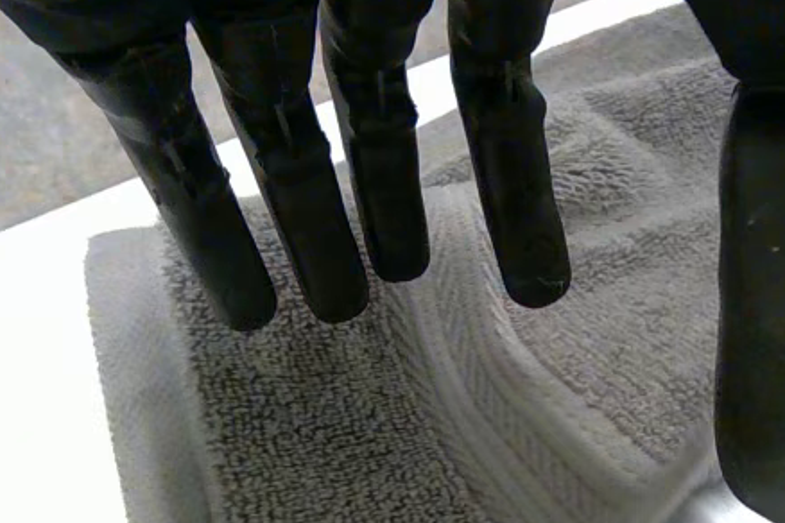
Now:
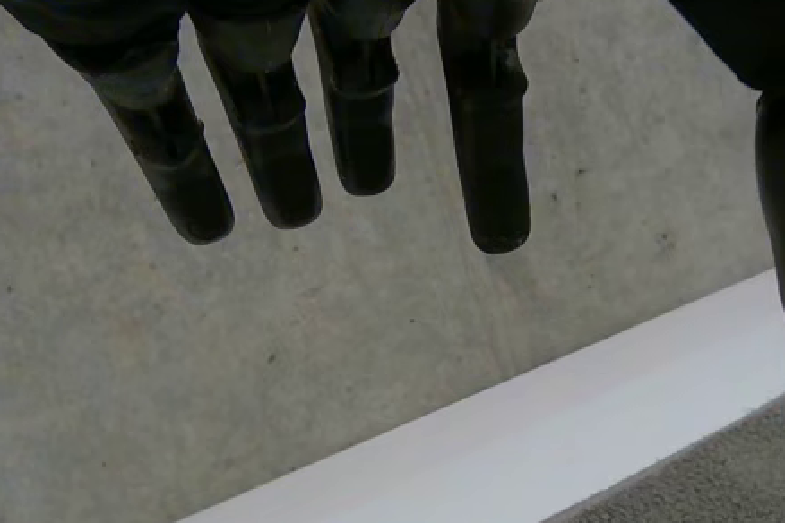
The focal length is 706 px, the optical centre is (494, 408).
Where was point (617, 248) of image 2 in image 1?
out of view
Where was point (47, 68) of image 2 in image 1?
out of view
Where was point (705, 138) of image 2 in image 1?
out of view
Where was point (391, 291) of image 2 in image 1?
out of view
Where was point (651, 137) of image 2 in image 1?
out of view
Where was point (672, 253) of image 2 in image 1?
out of view
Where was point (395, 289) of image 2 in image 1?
out of view
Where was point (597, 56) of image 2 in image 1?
out of view
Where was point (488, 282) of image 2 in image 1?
out of view
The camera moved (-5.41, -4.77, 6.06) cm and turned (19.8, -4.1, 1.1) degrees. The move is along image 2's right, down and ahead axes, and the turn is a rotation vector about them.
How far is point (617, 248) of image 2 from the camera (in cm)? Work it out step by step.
In image 1: out of view, so can't triangulate
Estimated depth ~ 72.8 cm
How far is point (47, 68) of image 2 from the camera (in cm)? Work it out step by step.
In image 1: out of view, so can't triangulate
Estimated depth ~ 52.0 cm
